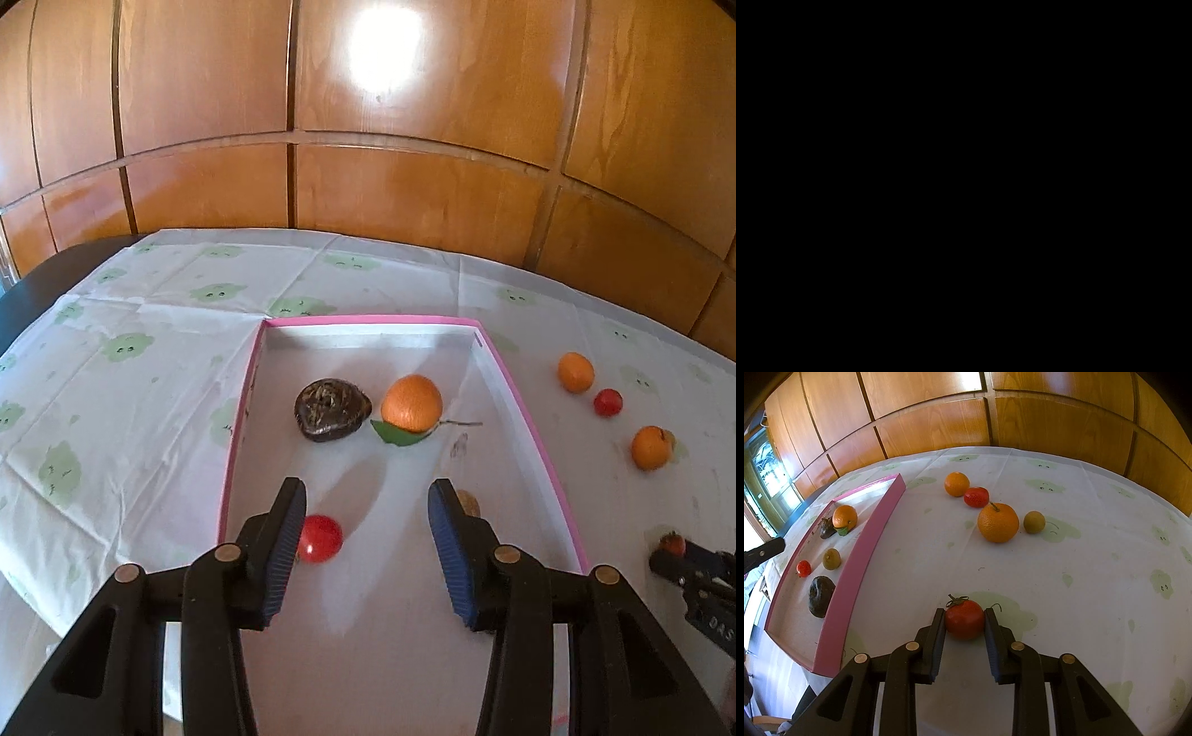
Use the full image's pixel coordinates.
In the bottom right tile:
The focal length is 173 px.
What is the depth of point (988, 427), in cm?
33.3
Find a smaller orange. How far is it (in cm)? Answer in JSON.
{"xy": [957, 484], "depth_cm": 21.0}
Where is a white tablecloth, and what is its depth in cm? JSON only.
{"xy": [1065, 568], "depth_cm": 14.3}
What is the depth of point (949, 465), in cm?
30.6
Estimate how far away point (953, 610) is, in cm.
11.0
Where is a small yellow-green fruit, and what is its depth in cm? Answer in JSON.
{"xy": [1033, 522], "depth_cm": 16.1}
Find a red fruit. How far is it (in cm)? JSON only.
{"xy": [977, 496], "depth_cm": 19.5}
